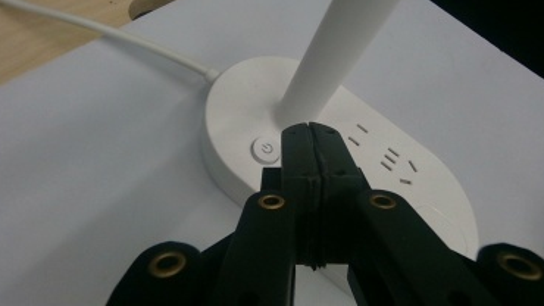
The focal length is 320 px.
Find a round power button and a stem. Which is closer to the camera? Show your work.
Round power button: at (263, 149), depth ≈ 16.9 cm
Stem: at (334, 47), depth ≈ 13.0 cm
Depths: 13.0 < 16.9
Closer to the camera: stem
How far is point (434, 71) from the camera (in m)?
0.302
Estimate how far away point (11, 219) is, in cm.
15.0
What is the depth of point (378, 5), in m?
0.110
